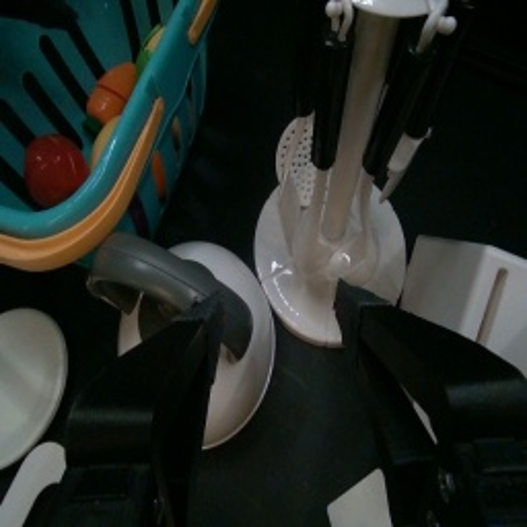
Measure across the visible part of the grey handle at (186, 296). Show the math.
Physical size ≈ 9.2 cm
Edge pixels: (96, 259), (251, 324)
Apparent size = √((251 − 96)² + (324 − 259)²) = 168 px
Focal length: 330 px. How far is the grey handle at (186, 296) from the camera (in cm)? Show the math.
Depth = focal length × physical size ÷ apparent size = 330 × 9.2 ÷ 168 = 18.1 cm
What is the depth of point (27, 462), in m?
0.23
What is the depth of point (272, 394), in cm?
26.5
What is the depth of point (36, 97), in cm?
31.8
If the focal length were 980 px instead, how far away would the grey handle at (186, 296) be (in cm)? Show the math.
Depth = focal length × physical size ÷ apparent size = 980 × 9.2 ÷ 168 = 53.7 cm
